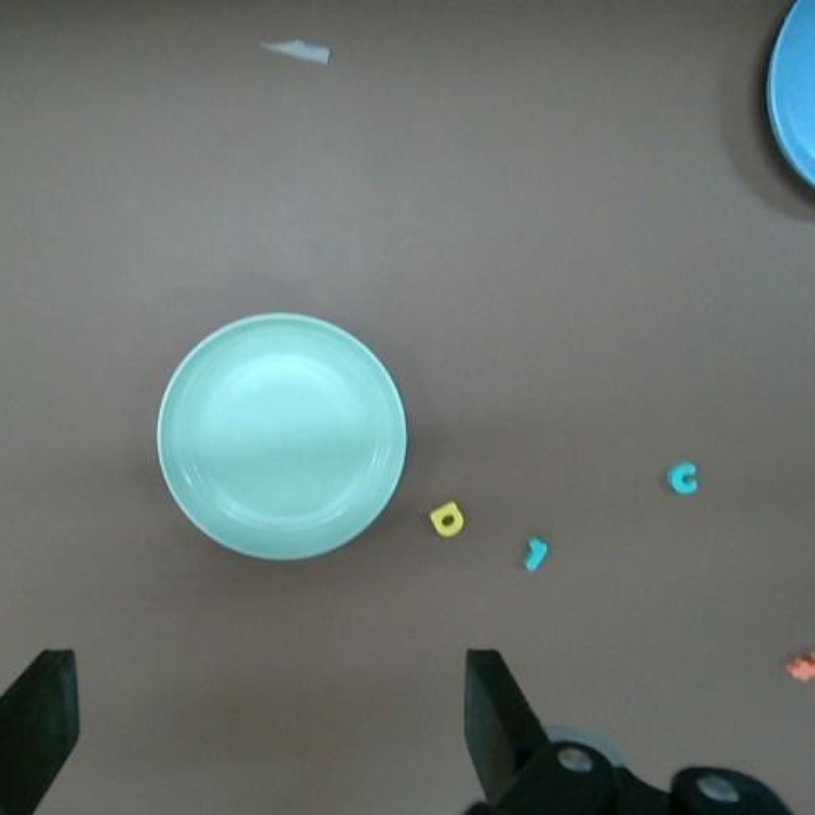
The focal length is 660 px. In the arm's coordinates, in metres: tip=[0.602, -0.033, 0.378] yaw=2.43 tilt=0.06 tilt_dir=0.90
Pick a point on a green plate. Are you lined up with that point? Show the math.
Green plate: at (281, 416)
Spot straight below the gripper: (300, 420)
Gap right in the image ≈ -0.017 m
Gap up in the image ≈ 0.003 m
Image right, in the arm's axes = (cos(yaw), sin(yaw)) = (cos(2.43), sin(2.43)) = (-0.757, 0.653)
Image up, in the arm's axes = (-sin(yaw), cos(yaw)) = (-0.653, -0.757)
Move = gap right * image right + gap up * image up = -0.017 * (-0.757, 0.653) + 0.003 * (-0.653, -0.757) = (0.011, -0.013) m
Goal = tip + move = (0.602, -0.033) + (0.011, -0.013) = (0.613, -0.046) m
Length of the move = sqrt(0.011^2 + (-0.013)^2) = 0.017 m
Lined up (within 0.02 m)? 0.017 < 0.02, so yes
